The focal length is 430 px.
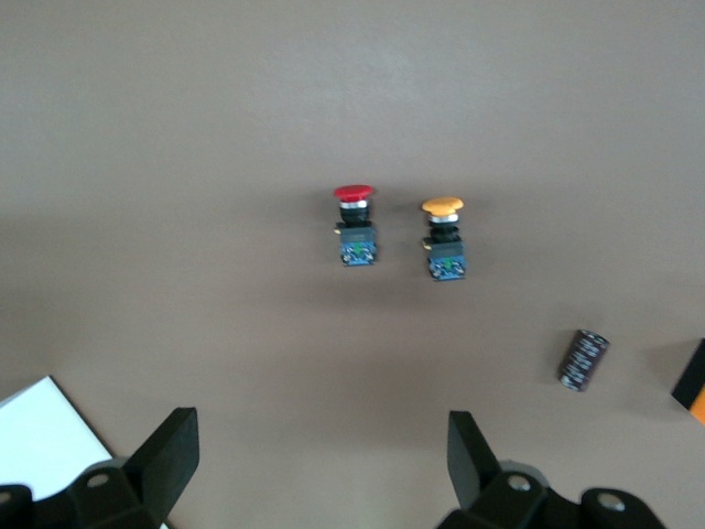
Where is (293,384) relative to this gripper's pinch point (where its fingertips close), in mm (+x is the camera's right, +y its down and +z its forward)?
(-63, 82, 348)

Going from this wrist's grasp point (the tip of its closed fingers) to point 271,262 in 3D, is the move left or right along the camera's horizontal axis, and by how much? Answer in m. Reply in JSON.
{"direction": "left", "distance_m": 0.081}

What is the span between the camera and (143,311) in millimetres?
497

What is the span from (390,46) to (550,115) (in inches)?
6.52

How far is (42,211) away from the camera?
1.541ft

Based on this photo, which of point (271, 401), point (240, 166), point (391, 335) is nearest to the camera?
point (240, 166)

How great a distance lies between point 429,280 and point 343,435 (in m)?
0.227

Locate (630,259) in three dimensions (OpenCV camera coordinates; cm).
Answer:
(28.7, -0.7, 44.0)

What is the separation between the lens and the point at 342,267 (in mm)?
464

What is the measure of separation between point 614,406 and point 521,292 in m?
0.184

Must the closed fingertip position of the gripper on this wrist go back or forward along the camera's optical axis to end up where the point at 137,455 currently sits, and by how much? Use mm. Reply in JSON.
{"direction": "back", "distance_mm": 46}

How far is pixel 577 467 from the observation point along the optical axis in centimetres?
52.0

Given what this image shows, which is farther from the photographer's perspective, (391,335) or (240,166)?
(391,335)

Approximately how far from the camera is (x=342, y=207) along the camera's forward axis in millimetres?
422

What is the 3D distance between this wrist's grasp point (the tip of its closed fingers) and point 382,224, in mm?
305

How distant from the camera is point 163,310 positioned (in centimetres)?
49.5

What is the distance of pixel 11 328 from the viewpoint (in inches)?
20.35

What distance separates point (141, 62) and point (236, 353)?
32.5 centimetres

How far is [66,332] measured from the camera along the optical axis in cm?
51.3

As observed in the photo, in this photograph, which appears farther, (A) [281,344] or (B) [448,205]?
(A) [281,344]

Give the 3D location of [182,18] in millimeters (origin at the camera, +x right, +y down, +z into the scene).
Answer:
(-165, -236, 403)

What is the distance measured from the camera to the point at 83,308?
50.2 centimetres

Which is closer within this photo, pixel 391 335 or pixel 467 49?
pixel 467 49

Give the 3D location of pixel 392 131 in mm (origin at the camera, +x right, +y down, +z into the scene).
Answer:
(37, -132, 420)

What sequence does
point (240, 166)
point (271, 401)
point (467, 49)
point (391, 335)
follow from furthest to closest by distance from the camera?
1. point (271, 401)
2. point (391, 335)
3. point (240, 166)
4. point (467, 49)

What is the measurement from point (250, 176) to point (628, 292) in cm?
41.8

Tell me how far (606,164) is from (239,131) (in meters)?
0.366
